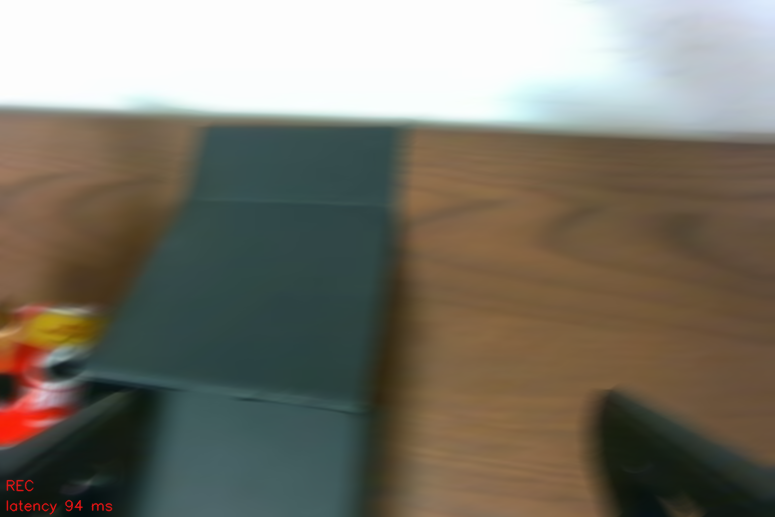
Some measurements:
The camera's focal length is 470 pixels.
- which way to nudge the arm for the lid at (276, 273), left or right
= left
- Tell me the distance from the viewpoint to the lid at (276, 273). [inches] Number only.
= 14.1
